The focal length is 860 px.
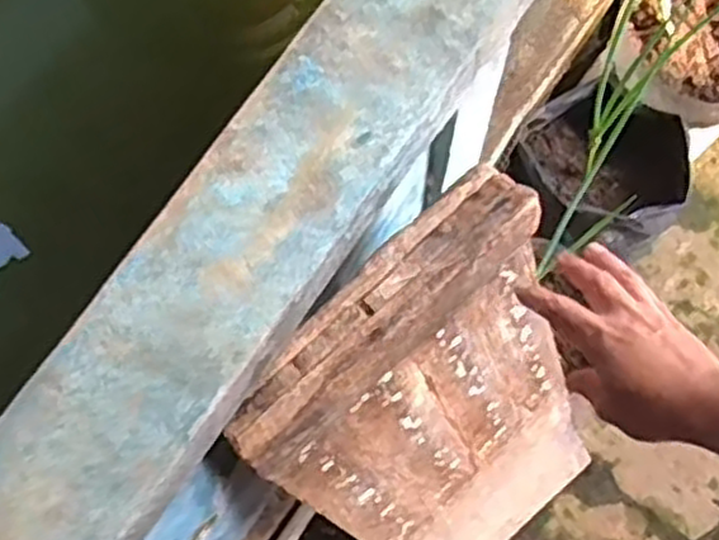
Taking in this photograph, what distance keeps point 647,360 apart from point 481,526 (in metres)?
0.723

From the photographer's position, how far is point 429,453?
89.4 cm

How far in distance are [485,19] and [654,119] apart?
2.207 feet

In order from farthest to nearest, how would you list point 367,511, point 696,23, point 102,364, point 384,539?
point 696,23 > point 384,539 > point 367,511 > point 102,364

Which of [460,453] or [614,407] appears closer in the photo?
[614,407]

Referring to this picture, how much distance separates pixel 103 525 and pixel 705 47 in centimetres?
114.7

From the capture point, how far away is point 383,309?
64.7cm

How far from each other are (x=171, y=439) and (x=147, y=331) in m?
0.074

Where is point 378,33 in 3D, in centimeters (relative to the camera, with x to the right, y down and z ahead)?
(1.4, -17.5, 64.7)

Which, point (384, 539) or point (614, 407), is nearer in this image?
point (614, 407)

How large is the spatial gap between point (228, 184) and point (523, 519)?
0.870m

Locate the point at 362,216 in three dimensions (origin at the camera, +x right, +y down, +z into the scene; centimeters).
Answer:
(0.2, -4.0, 63.9)

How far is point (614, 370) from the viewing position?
1.864 feet

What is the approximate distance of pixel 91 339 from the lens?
571mm

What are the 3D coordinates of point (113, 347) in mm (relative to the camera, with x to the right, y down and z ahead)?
(-163, 52, 573)

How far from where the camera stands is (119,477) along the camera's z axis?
0.564 metres

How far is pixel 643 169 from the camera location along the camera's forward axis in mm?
1289

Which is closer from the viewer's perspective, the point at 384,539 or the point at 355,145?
the point at 355,145

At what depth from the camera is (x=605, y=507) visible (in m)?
1.314

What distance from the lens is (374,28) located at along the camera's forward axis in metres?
0.648

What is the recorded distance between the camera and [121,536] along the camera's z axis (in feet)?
1.827

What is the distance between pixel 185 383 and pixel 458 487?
1.716ft

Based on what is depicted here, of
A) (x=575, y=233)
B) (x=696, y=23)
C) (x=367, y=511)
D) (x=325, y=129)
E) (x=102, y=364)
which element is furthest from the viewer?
(x=696, y=23)
